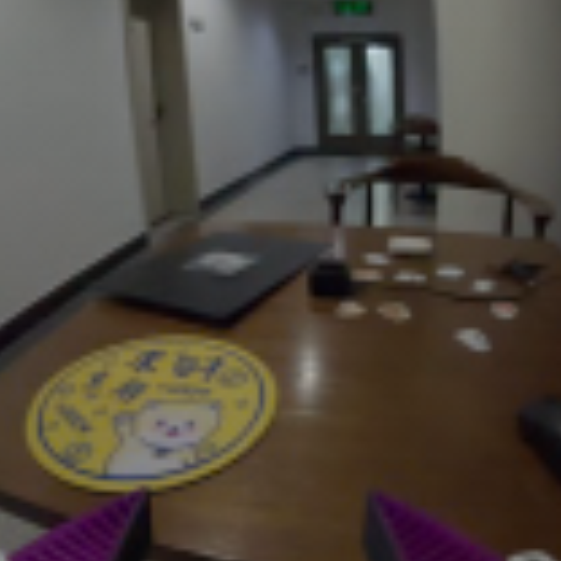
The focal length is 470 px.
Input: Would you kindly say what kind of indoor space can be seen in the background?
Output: A hallway with white walls.
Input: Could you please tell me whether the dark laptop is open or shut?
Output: It is shut.
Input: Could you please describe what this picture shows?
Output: A brown wooden table holds a round yellow mat with a white cartoon animal, a closed dark laptop and several small scattered pieces, with a chair and a hallway behind it and two purple gripper fingers in front.
Input: What distance separates the closed dark laptop at (207, 277) from the camera? Use a full sentence.
Output: The closed dark laptop at (207, 277) lies at roughly 63 centimeters from the camera.
Input: For this image, determine the depth of the door at (358, 89). Use a full sentence.
Output: The z-distance from the camera to the door at (358, 89) is 668 centimeters.
